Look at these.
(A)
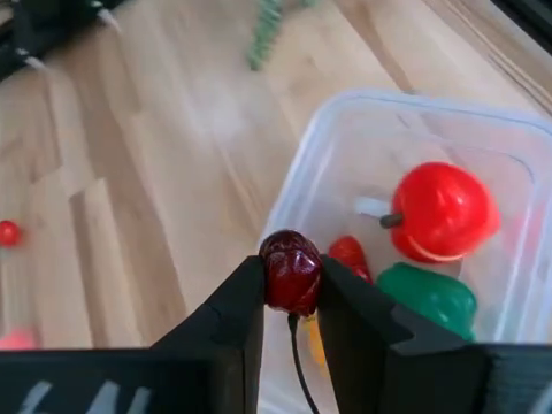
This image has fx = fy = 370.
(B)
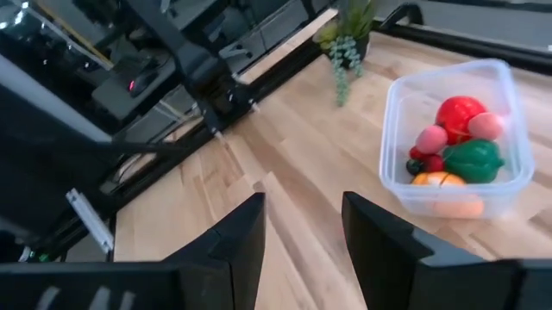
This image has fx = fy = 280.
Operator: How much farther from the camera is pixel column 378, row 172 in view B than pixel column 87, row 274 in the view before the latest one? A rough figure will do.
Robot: 7 centimeters
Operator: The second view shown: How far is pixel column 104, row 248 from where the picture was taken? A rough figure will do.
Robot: 59 centimeters
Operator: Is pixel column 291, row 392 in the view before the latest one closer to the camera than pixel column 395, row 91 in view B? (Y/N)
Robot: Y
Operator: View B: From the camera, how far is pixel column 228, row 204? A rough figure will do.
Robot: 50 centimeters
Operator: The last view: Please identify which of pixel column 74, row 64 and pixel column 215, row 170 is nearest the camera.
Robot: Pixel column 215, row 170
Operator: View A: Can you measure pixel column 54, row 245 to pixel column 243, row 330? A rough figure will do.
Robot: 35 centimeters
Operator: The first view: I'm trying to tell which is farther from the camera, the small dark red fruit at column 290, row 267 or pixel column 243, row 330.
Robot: The small dark red fruit at column 290, row 267
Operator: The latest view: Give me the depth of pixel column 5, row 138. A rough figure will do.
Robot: 50 centimeters
